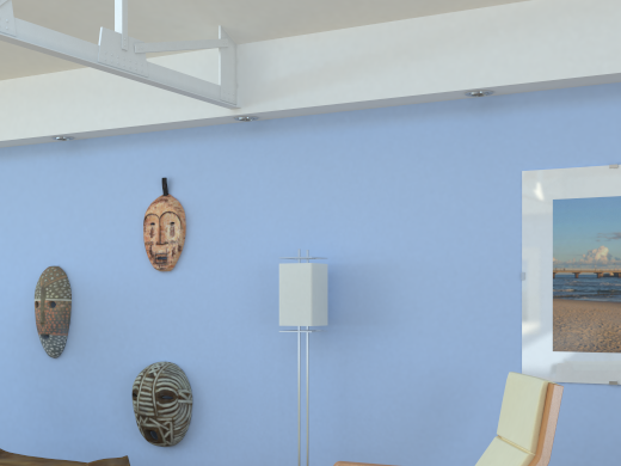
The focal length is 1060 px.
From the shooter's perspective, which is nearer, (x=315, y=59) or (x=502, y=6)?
(x=502, y=6)

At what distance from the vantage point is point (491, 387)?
4894 millimetres

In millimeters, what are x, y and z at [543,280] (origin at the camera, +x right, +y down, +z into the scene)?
(1025, 213, 4813)

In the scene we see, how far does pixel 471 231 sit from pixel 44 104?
252 cm

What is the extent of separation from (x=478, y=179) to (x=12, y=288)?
2881 mm

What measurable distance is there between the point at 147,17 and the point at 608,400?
280 centimetres

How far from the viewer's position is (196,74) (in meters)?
5.46

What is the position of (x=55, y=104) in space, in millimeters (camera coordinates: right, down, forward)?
(-1424, -720, 5873)

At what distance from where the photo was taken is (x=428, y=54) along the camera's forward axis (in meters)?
4.91

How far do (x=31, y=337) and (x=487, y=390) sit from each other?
2.74m

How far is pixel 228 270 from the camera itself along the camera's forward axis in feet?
18.2

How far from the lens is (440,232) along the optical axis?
5047 mm

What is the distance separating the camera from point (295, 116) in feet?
17.8

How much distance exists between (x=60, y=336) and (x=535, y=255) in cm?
272

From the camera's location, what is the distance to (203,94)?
5.07 metres

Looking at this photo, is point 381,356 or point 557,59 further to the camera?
point 381,356

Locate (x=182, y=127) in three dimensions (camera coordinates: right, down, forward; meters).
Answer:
(-0.69, -0.57, 5.68)

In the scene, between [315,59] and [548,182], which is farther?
[315,59]

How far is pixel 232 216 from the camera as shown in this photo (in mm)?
5554

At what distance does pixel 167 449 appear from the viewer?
18.6 ft

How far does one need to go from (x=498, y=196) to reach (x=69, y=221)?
2.49 metres
